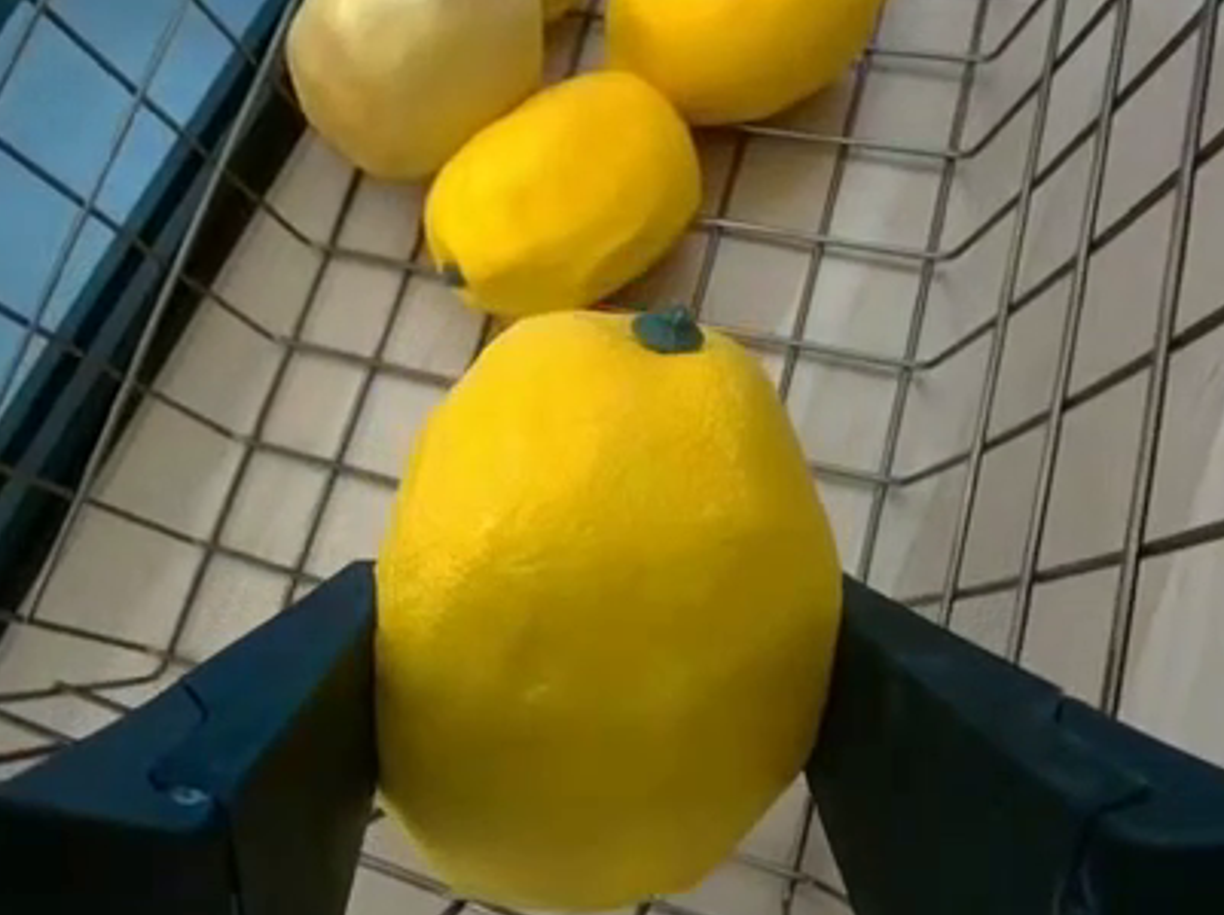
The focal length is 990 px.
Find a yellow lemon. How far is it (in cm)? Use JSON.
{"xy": [612, 602], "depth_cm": 8.2}
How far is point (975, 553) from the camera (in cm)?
21.2
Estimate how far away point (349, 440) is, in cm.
25.0
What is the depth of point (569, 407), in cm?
8.6
